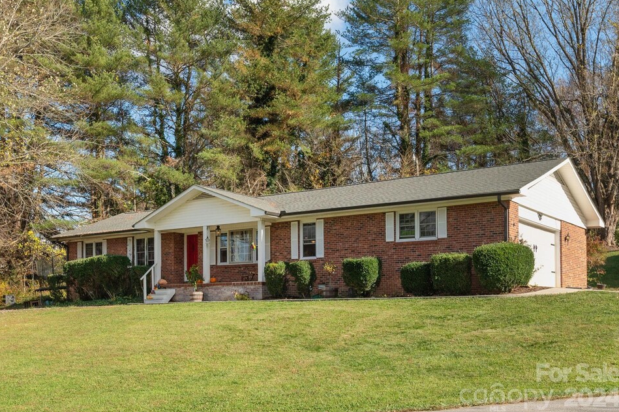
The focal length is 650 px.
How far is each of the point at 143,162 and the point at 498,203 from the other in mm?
22380

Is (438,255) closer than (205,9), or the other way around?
(438,255)

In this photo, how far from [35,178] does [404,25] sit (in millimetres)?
23787

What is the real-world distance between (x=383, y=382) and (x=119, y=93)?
26466 millimetres

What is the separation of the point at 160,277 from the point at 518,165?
1417cm

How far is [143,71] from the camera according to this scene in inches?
1426

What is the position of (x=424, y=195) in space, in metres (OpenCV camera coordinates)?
(3.63, -0.34, 20.45)

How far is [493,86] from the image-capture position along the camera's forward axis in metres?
38.1

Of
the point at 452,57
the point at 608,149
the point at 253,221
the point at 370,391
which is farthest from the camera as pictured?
the point at 452,57

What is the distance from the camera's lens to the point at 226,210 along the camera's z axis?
78.0ft

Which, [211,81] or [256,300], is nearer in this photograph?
[256,300]

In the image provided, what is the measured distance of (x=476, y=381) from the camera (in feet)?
32.0

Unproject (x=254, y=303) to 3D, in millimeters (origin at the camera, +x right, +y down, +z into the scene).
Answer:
(-1658, 2950, 19566)

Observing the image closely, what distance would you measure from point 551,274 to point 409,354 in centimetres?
1286

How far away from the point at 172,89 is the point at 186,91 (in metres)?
0.95

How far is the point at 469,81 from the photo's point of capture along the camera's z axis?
3811cm

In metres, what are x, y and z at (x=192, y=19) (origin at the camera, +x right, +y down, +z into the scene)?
(-6.77, -10.79, 37.38)

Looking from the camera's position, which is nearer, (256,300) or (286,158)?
(256,300)

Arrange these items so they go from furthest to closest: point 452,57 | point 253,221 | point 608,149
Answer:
point 452,57
point 608,149
point 253,221

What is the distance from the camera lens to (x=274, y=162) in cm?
3739

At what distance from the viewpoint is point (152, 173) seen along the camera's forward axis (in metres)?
35.9

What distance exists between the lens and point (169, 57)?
1428 inches

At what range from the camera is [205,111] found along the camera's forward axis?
123ft
